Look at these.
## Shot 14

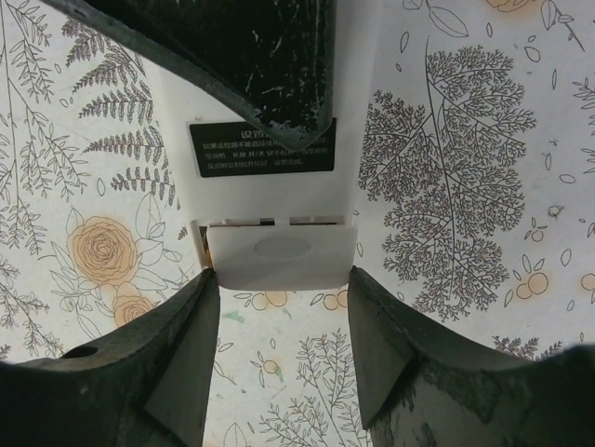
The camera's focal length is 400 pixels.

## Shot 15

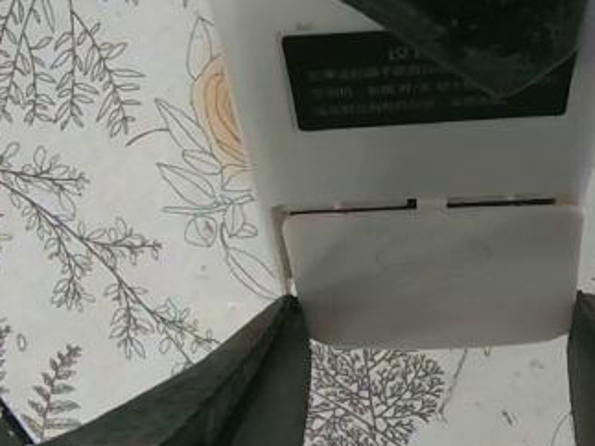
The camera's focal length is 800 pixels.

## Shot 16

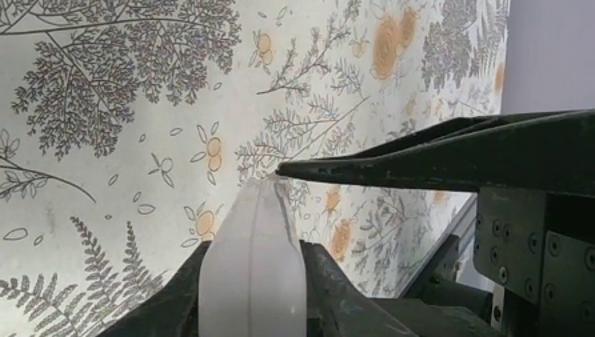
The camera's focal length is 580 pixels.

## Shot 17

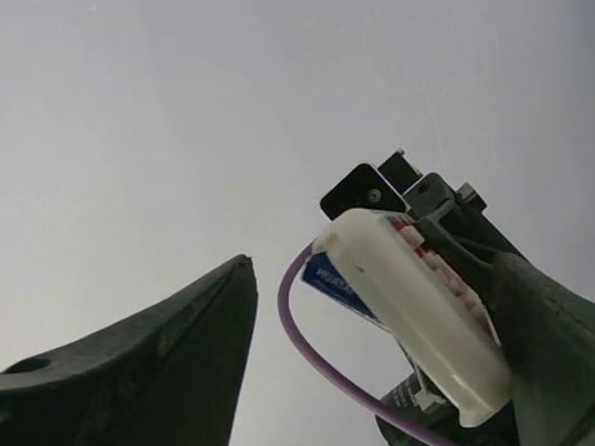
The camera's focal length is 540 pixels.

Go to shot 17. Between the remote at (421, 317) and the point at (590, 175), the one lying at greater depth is the point at (590, 175).
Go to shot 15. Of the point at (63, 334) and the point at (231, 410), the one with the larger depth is the point at (63, 334).
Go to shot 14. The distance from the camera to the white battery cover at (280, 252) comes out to 13 centimeters.
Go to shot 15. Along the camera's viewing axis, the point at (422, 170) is 12 centimeters out.
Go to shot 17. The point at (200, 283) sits 13 centimeters from the camera.
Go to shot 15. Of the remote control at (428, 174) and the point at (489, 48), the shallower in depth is the point at (489, 48).
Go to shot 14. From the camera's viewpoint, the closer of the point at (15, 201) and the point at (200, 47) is the point at (200, 47).
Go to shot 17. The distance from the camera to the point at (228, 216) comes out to 68 centimeters.
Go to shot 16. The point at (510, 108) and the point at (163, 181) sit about 65 centimeters from each other.
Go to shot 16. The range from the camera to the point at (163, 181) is 24 centimeters.
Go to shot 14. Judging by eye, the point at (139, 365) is 7 centimeters from the camera.
